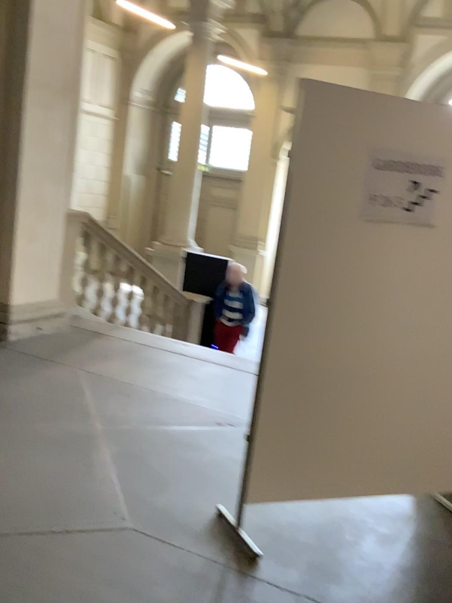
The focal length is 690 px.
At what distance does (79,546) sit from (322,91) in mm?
2063

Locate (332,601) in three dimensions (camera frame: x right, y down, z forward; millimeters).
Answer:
(405, 1142, 2607)

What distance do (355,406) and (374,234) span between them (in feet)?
2.56

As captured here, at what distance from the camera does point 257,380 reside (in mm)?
2903

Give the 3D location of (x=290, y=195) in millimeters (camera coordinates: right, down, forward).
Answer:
(261, -431, 2819)

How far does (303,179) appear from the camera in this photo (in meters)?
2.80

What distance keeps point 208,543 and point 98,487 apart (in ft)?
2.22

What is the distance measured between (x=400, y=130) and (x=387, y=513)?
5.99 feet

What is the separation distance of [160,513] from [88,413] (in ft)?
4.35

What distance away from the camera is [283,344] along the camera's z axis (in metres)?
2.90

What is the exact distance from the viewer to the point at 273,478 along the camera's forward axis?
304 centimetres

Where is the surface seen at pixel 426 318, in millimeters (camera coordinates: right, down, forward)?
(914, 79, 3134)

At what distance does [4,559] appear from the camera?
8.62ft

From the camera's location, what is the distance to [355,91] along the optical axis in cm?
281

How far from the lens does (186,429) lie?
4249mm

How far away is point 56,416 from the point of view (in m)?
4.17

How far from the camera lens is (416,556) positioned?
119 inches
